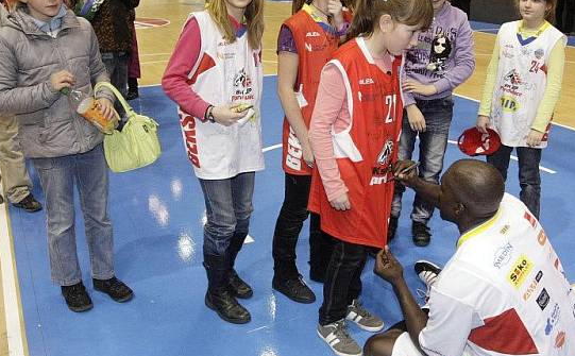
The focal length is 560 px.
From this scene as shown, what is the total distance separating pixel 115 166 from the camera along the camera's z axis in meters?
2.94

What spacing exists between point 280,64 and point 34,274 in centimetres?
204

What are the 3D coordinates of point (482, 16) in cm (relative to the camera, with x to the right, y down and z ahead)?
(547, -454, 1517)

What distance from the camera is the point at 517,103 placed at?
11.2ft

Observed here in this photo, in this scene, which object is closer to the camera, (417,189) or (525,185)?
(417,189)

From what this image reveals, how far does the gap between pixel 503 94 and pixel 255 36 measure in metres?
1.74

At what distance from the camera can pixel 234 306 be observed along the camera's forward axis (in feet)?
9.90

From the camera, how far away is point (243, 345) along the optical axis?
283cm

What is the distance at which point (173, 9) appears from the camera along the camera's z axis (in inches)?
679

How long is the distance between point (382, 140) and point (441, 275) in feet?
2.22

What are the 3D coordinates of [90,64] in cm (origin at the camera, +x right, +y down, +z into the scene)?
(-102, -60, 296)

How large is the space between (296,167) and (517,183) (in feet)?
8.93

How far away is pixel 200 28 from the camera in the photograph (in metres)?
2.54

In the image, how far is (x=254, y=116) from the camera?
279 centimetres

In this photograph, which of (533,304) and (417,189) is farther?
(417,189)

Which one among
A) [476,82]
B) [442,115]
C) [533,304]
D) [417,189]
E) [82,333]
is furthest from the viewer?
[476,82]

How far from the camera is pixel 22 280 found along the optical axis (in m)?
3.45

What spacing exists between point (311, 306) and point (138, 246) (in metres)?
1.36

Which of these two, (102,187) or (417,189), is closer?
(417,189)

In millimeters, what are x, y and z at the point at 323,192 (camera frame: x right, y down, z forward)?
(170, 69, 2590)

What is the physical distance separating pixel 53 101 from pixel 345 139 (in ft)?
4.60

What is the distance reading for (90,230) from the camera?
3.16 meters

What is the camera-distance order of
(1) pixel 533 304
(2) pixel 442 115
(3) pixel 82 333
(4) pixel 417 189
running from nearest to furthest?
(1) pixel 533 304 < (4) pixel 417 189 < (3) pixel 82 333 < (2) pixel 442 115
